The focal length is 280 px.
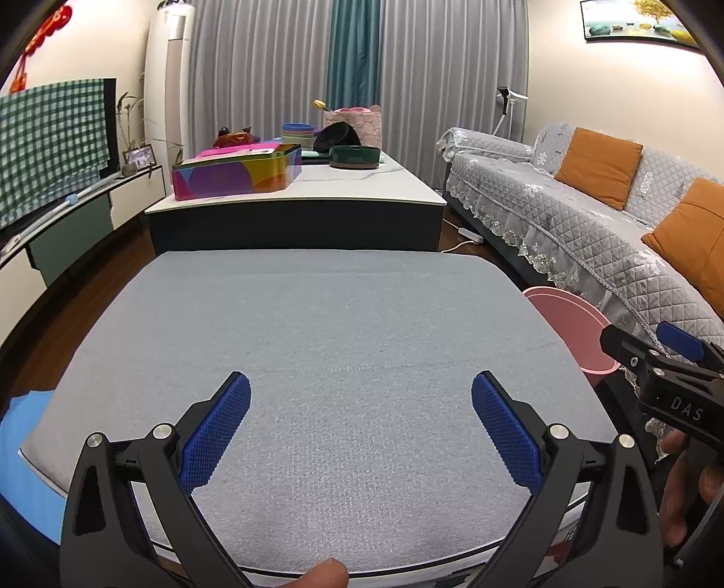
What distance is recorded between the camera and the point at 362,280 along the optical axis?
1.370 ft

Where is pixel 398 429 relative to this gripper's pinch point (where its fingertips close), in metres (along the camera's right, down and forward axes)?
(0.032, 0.083, 0.094)

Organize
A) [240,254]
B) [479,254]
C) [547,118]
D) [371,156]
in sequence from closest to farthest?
[240,254]
[371,156]
[479,254]
[547,118]

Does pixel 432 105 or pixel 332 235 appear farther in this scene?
pixel 432 105

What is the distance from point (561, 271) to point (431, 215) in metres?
0.579

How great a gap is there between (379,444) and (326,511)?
7.4 centimetres

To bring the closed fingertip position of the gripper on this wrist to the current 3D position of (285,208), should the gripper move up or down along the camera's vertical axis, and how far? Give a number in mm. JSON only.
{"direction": "up", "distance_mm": 182}

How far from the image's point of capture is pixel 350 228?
0.474 meters

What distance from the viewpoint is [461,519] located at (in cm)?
15.1

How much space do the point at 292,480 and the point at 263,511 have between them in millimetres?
37

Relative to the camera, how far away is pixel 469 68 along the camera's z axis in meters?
1.620

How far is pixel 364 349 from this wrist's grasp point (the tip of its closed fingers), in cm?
17.5

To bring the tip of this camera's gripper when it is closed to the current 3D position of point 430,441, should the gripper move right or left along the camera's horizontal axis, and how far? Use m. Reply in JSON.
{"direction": "right", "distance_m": 0.059}

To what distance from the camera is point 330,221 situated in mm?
465

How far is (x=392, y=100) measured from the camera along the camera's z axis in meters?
1.805

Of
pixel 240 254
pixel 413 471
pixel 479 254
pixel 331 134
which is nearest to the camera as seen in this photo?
pixel 413 471

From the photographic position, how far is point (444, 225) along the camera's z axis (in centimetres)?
155.1

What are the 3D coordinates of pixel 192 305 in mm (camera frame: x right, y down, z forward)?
(-240, 15, 343)

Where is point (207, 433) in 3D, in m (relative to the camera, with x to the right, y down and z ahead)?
(-0.049, 0.044, 0.070)

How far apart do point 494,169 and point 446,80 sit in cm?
128.2

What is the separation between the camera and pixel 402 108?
6.038ft

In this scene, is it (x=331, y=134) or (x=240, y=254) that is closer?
(x=240, y=254)

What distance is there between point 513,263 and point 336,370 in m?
1.019

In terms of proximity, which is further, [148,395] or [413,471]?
[148,395]

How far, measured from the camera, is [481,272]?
0.462m

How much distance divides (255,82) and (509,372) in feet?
7.950

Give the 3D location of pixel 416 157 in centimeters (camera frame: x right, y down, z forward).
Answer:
(45.2, -114.1, 208.6)
